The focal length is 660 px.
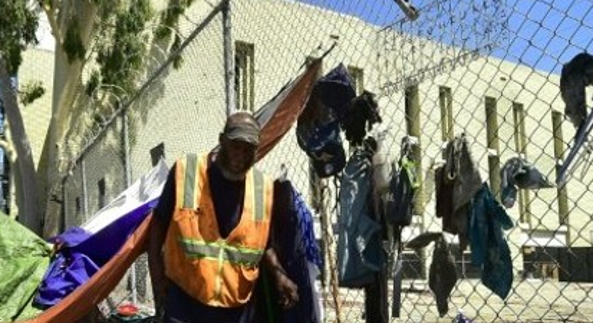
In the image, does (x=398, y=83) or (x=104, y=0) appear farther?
(x=104, y=0)

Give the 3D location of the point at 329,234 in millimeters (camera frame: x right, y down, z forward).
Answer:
(182, 422, 3881)

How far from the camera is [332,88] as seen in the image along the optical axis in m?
3.25

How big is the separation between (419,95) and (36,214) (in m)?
12.9

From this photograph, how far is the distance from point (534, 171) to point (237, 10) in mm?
3559

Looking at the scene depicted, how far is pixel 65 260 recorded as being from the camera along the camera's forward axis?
5.34 m

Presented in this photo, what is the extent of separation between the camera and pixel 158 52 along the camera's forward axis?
15760 millimetres

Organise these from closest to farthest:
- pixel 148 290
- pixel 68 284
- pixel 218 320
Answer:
pixel 218 320 → pixel 68 284 → pixel 148 290

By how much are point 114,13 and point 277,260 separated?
1379 centimetres

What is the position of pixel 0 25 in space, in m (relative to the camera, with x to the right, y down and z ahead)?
(-6.60, -3.05, 14.07)

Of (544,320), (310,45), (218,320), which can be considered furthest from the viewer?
(544,320)

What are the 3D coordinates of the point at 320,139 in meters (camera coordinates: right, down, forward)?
(0.11, -0.11, 3.31)

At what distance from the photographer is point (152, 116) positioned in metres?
8.26

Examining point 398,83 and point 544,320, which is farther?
point 544,320

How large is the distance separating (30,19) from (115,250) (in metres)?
11.0

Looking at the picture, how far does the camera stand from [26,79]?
21.9 metres

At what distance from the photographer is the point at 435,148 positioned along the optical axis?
13.5ft

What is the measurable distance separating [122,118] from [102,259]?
2013 mm

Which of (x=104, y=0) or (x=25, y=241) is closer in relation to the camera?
(x=25, y=241)

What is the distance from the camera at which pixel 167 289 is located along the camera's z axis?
3.16 m

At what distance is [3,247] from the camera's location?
219 inches

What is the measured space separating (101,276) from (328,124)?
1.77 metres

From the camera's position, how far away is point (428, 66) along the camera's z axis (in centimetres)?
302
